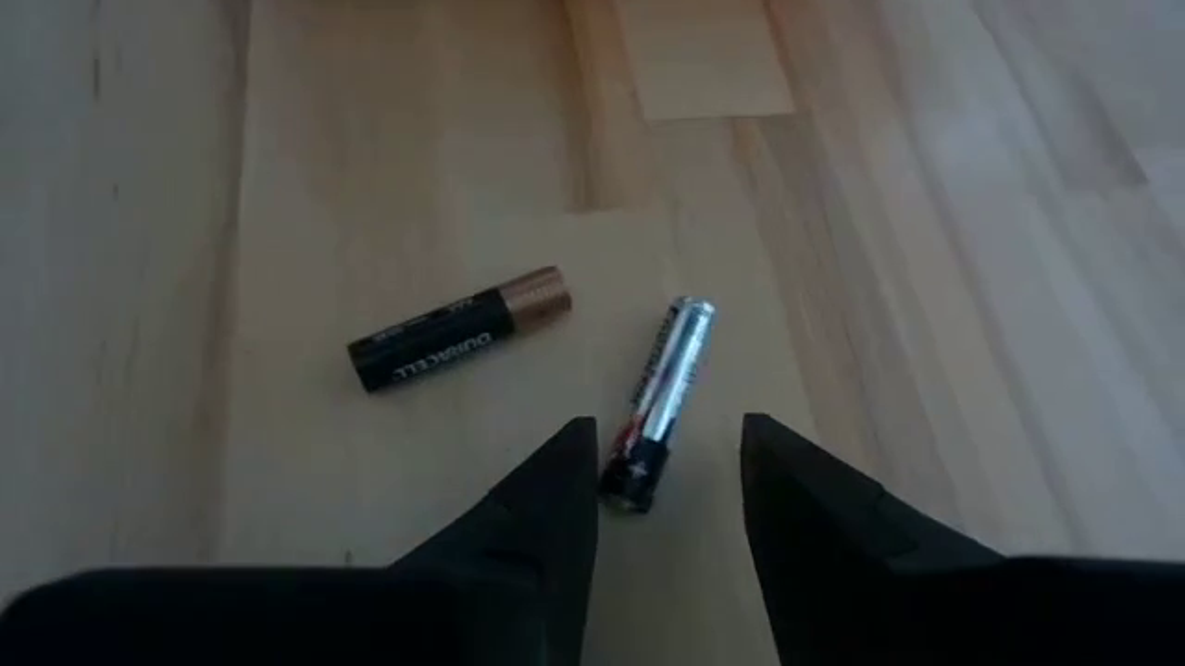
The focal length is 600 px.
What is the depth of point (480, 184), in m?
0.136
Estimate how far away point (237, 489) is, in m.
0.106
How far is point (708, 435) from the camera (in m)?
0.120
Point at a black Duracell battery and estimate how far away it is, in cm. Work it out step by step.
Location: (426, 343)
Endpoints: (356, 370), (565, 289)
Span in the image = √((565 - 356)² + (370 - 289)²) = 224 px
Actual span ≈ 4.2 cm
Depth = focal length × actual span / span in the image = 600 × 4.2 / 224 = 11.2 cm
